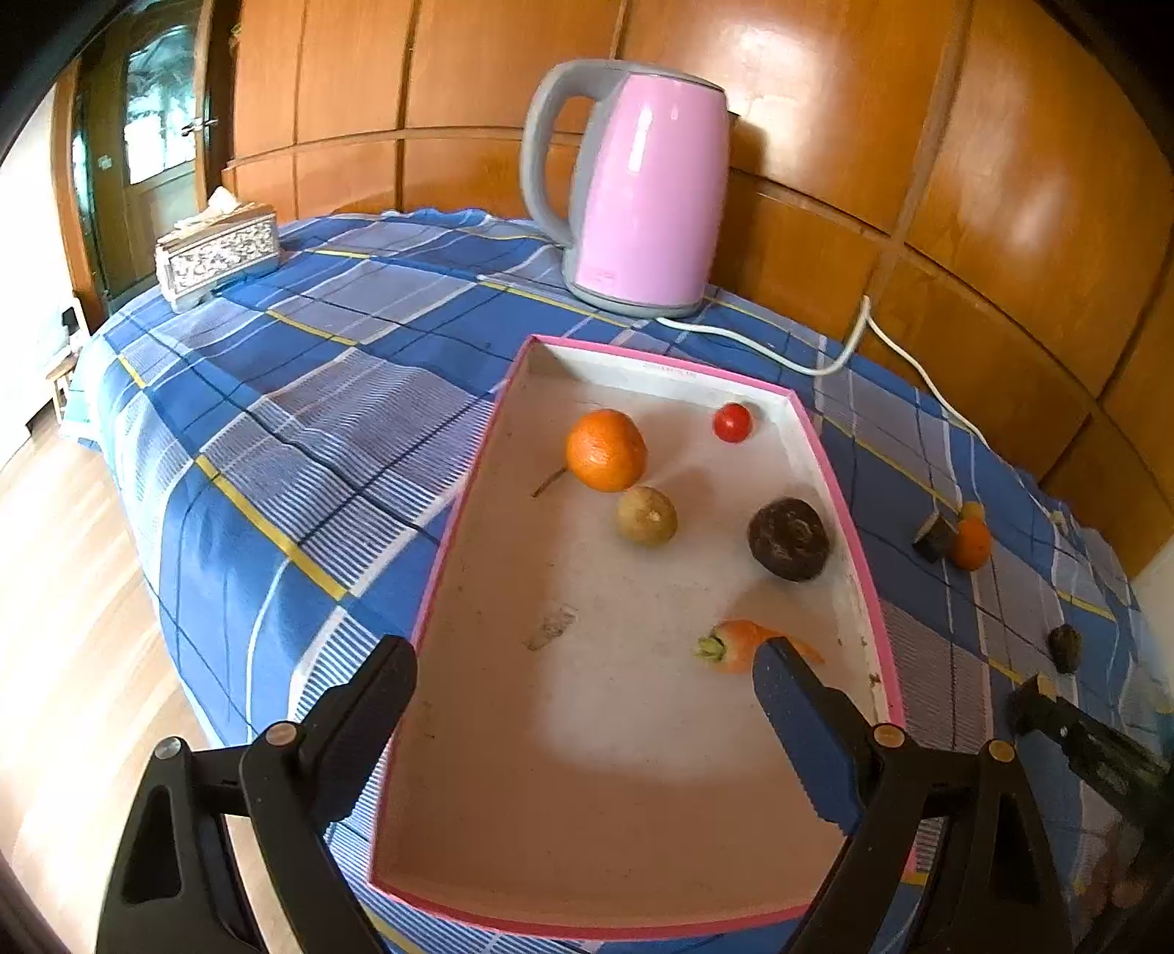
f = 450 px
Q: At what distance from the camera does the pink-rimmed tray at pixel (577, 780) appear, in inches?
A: Around 5.5 in.
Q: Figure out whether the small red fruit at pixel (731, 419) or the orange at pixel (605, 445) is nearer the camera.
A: The orange.
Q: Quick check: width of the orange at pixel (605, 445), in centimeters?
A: Around 4.0 cm.
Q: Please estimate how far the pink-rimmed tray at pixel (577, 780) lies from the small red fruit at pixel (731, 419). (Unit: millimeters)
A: Around 217 mm.
